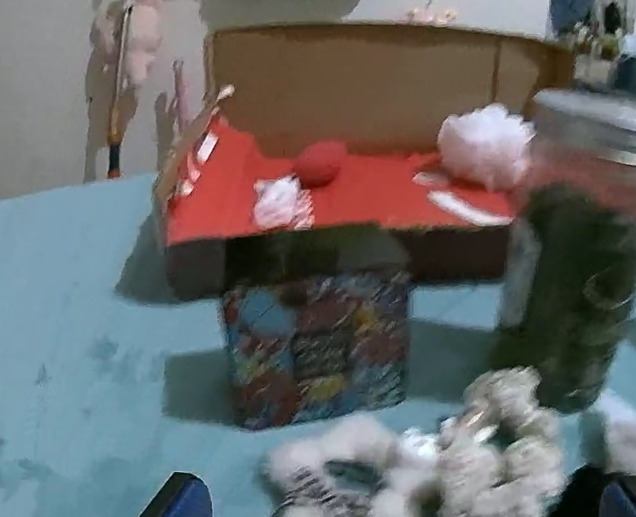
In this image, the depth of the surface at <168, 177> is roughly 28.0cm.
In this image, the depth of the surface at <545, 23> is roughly 119.3cm.
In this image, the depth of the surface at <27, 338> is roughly 25.6cm.
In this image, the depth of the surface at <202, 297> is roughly 28.4cm.
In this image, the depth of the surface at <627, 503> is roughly 8.0cm.
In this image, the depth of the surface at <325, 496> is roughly 14.7cm.
